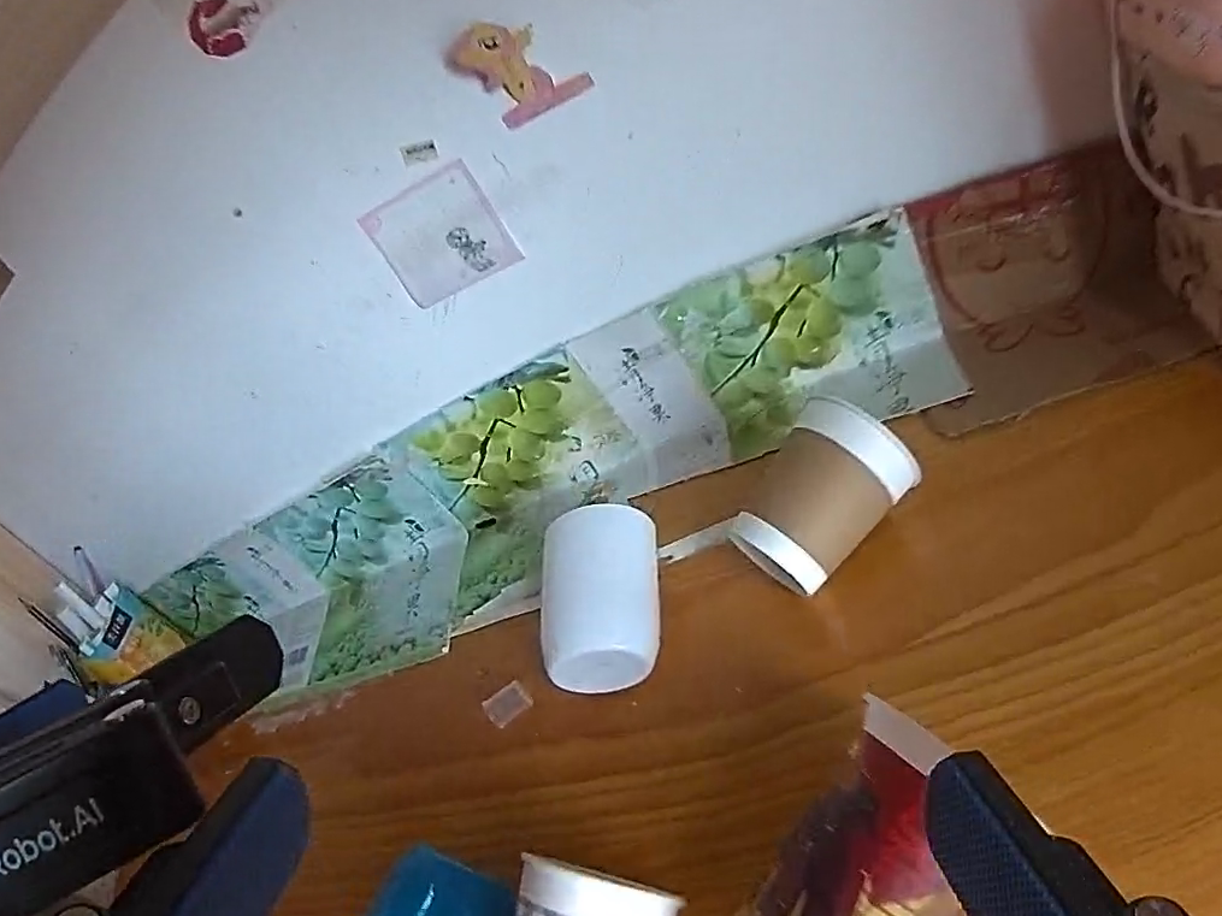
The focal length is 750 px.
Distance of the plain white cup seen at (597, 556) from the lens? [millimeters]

Roughly 385 mm from the viewpoint.

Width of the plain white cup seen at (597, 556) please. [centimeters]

About 6.0 cm.

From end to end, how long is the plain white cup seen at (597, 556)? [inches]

Best guess, 4.0 in.

